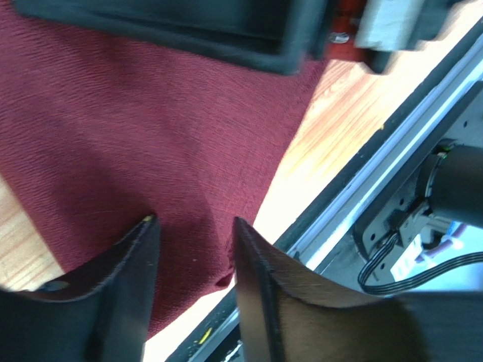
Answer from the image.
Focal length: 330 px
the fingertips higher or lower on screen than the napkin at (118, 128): lower
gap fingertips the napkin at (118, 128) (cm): 5.4
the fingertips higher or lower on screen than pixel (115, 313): higher
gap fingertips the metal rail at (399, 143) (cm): 20.6
